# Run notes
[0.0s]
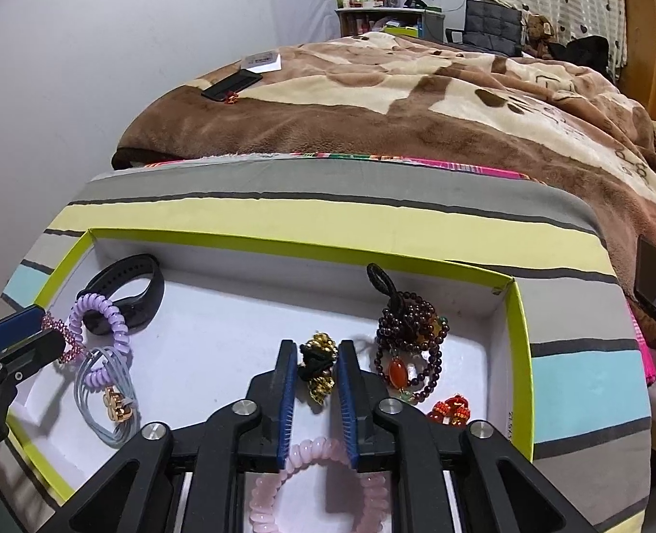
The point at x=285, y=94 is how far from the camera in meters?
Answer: 0.57
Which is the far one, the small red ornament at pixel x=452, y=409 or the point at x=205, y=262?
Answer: point at x=205, y=262
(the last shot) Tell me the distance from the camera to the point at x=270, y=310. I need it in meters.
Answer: 0.15
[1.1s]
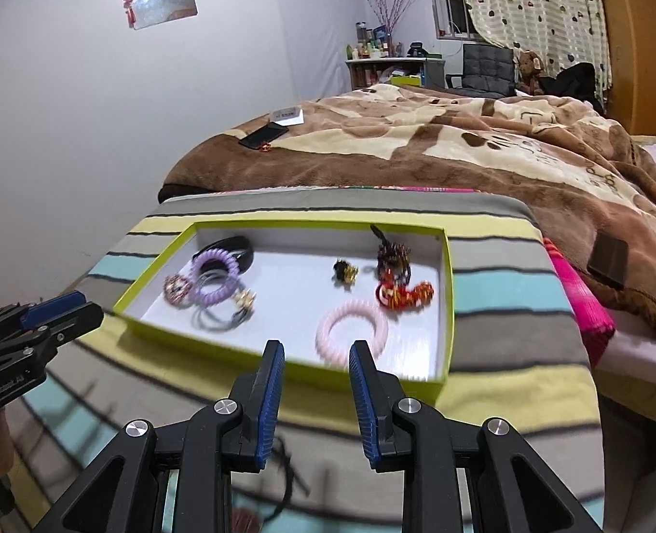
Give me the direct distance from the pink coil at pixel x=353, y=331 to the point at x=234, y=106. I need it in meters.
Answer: 1.77
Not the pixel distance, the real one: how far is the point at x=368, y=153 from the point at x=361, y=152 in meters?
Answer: 0.02
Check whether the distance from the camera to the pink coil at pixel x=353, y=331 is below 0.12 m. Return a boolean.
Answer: false
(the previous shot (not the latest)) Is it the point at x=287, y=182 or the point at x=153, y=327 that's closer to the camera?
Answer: point at x=153, y=327
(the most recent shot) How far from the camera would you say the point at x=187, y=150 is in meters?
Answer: 1.43
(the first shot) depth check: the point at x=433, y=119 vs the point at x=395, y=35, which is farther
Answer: point at x=395, y=35
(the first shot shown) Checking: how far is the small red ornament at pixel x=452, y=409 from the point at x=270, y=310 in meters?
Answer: 0.10
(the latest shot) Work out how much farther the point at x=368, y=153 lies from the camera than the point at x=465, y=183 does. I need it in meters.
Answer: 0.16
